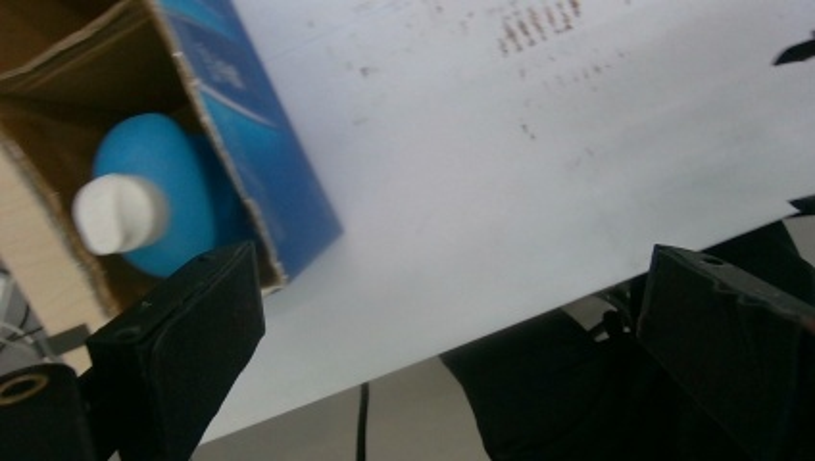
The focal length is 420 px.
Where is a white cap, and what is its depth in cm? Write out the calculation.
Location: (120, 202)
Edges: (108, 176), (133, 249)
Apparent span = sqrt((133 - 108)^2 + (249 - 176)^2) = 77 px
Real span: about 3.2 cm
Distance = focal length * real span / apparent span = 420 * 3.2 / 77 = 17.5 cm
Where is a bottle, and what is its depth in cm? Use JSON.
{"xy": [160, 212], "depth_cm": 18.4}
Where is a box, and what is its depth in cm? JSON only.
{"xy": [106, 60], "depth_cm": 22.4}
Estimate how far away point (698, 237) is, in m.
0.375
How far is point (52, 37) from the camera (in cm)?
26.5
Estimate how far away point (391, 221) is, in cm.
37.3
